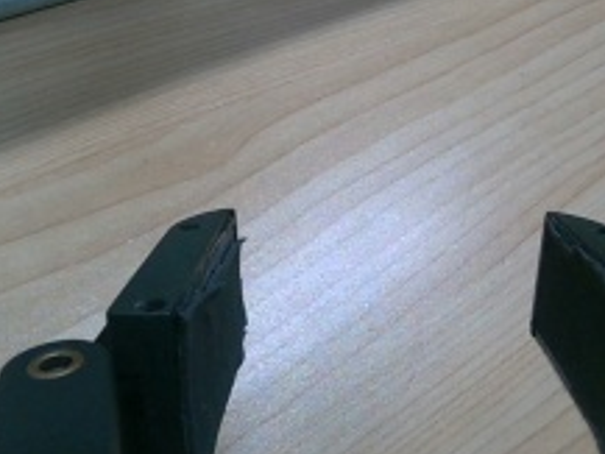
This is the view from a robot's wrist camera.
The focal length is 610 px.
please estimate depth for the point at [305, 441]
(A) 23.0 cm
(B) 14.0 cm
B
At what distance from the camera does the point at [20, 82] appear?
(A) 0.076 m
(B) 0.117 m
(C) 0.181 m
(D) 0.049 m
C
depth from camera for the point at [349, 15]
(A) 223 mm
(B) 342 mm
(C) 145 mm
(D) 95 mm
A
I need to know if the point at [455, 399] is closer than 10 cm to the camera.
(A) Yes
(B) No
B
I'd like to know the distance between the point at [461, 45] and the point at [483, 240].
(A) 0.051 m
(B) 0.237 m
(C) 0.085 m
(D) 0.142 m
C
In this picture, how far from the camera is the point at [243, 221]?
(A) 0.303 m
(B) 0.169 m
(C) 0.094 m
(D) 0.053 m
B
